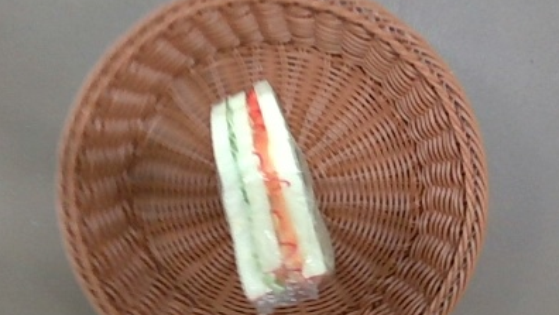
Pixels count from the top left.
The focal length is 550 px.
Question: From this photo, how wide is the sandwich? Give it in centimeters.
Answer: 5.4 cm

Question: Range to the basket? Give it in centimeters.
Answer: 41.0 cm

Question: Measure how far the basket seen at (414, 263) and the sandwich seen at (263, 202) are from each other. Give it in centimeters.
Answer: 14.5 cm

